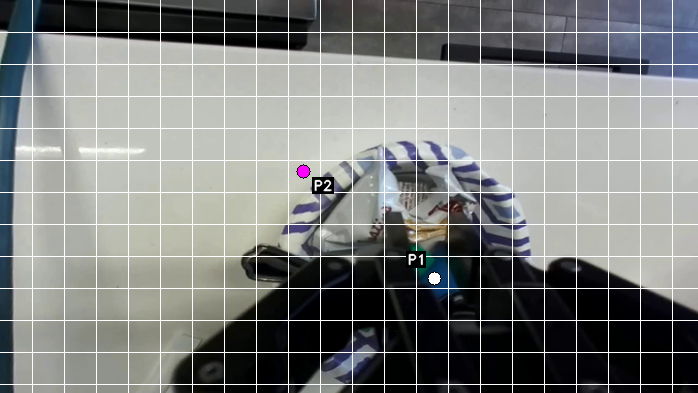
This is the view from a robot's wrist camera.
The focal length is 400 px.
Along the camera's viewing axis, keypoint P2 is 24 centimetres out.
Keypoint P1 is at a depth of 19 centimetres.
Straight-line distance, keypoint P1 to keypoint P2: 10 centimetres.
